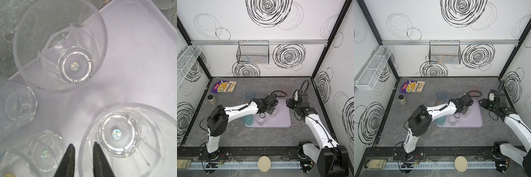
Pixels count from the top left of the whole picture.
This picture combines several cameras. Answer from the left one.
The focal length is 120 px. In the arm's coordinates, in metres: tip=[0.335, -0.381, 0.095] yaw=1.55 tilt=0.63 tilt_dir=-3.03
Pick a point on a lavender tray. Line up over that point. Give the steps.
Lavender tray: pixel (172, 65)
Going straight down, the gripper lands at: (90, 125)
Offset right in the image ≈ 0.122 m
Offset up in the image ≈ 0.082 m
Image right, in the arm's axes = (cos(yaw), sin(yaw)) = (cos(1.55), sin(1.55)) = (0.021, 1.000)
Image up, in the arm's axes = (-sin(yaw), cos(yaw)) = (-1.000, 0.021)
Move = offset right × image right + offset up × image up = 0.122 × (0.021, 1.000) + 0.082 × (-1.000, 0.021) = (-0.079, 0.124) m
Target = tip + move = (0.335, -0.381) + (-0.079, 0.124) = (0.256, -0.257) m
Distance to move = √((-0.079)² + 0.124²) = 0.147 m
Lined up already (within 0.02 m)? 0.147 ≥ 0.02, so no
